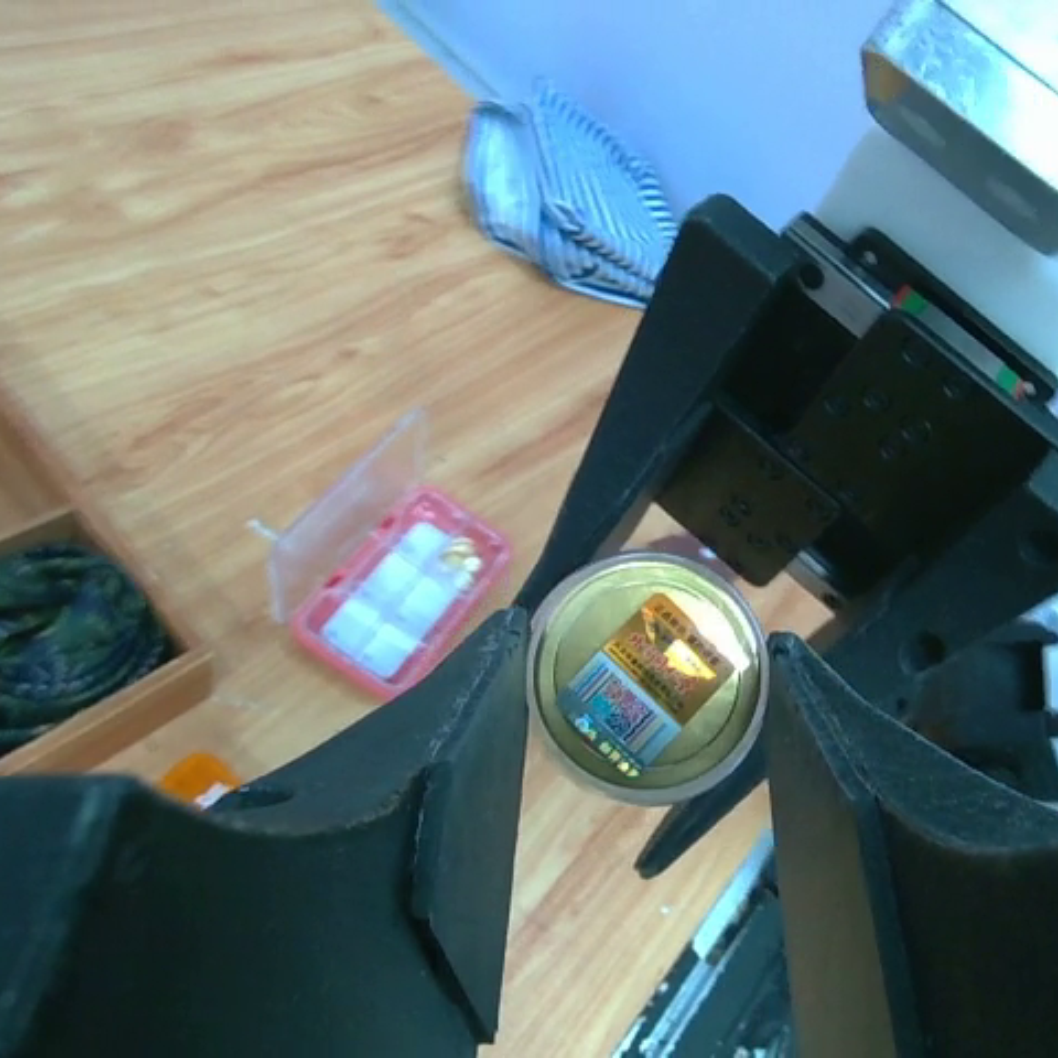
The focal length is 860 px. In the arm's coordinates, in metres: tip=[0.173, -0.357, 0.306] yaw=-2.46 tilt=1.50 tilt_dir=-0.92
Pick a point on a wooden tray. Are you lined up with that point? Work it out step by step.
Wooden tray: at (12, 497)
Where the gripper would land, going straight down: (655, 643)
Gap right in the image ~ -0.203 m
Gap up in the image ~ 0.164 m
Image right, in the arm's axes = (cos(yaw), sin(yaw)) = (cos(-2.46), sin(-2.46)) = (-0.777, -0.630)
Image up, in the arm's axes = (-sin(yaw), cos(yaw)) = (0.630, -0.777)
Move = gap right * image right + gap up * image up = -0.203 * (-0.777, -0.630) + 0.164 * (0.630, -0.777) = (0.261, 0.000) m
Goal = tip + move = (0.173, -0.357) + (0.261, 0.000) = (0.434, -0.357) m
Distance to move = sqrt(0.261**2 + 0.000**2) = 0.261 m
Lined up (within 0.02 m)? 0.261 >= 0.02, so no
